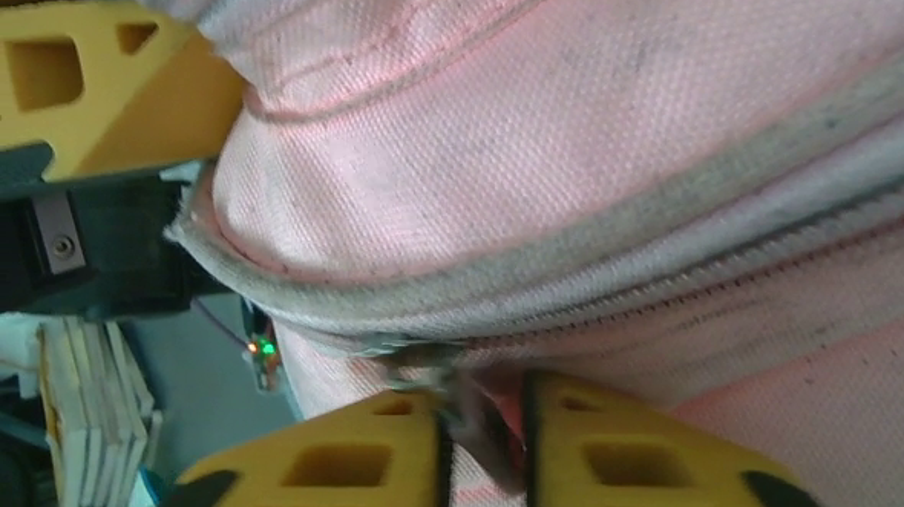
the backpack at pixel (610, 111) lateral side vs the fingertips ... right
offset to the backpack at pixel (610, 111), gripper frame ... right by 1.4 cm; up by 4.7 cm; forward by 0.7 cm
